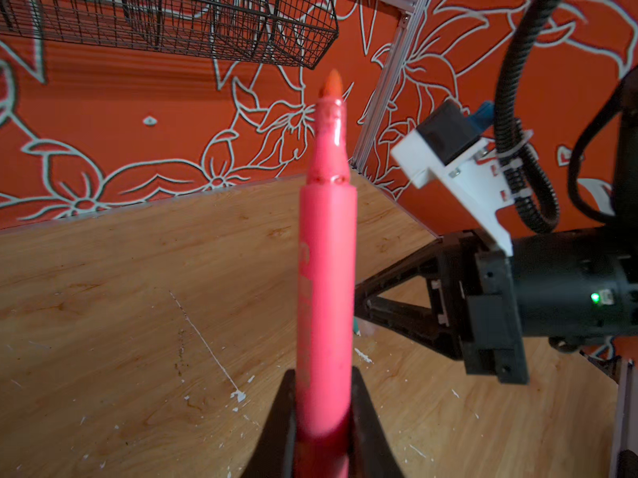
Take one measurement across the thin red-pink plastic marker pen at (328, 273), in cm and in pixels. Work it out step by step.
Actual size ≈ 1.4 cm
Edges: (299, 273), (354, 274)
Size in pixels = √((354 − 299)² + (274 − 273)²) = 55 px
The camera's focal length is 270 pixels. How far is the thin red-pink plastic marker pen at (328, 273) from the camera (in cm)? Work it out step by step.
Depth = focal length × actual size / size in pixels = 270 × 1.4 / 55 = 6.9 cm
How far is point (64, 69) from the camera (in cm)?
35.5
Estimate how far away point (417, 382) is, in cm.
38.2
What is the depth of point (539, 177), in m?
0.15
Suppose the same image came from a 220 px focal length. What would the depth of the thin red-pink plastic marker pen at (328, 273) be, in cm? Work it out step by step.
Depth = focal length × actual size / size in pixels = 220 × 1.4 / 55 = 5.6 cm
